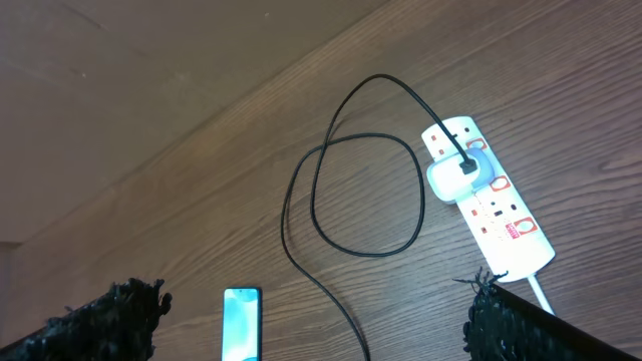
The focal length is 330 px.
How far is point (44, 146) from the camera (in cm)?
64.6
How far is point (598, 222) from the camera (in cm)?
34.8
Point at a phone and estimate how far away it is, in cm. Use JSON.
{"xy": [242, 297], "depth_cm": 53.2}
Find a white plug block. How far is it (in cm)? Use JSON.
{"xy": [514, 244], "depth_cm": 35.7}
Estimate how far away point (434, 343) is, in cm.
39.4
